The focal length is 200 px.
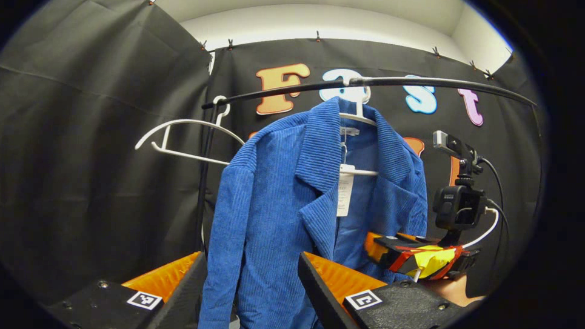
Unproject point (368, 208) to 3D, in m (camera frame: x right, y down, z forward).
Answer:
(0.135, 0.086, 0.314)

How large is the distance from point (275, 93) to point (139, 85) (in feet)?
1.805

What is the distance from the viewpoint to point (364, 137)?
12.50 inches

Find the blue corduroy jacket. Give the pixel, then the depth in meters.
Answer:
(280, 213), 0.238 meters

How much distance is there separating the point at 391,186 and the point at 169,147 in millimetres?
811

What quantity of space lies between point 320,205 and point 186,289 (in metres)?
0.193

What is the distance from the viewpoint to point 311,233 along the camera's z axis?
23.5 centimetres

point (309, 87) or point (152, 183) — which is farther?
point (152, 183)

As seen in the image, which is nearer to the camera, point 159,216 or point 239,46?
point 159,216

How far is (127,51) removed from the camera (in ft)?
1.249

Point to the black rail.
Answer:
(414, 81)

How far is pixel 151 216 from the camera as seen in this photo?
59.5 cm

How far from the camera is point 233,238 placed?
0.653 ft

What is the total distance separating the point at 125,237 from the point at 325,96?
1.052 metres

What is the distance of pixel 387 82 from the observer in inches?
11.27

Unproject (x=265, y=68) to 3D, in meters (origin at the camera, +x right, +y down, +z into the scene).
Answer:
(-0.120, -0.569, 0.888)

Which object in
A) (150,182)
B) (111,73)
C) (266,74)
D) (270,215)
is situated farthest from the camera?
(266,74)

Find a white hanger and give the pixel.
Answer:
(359, 116)

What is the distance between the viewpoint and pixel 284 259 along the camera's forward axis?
23.0 cm

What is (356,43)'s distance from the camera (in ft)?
2.807
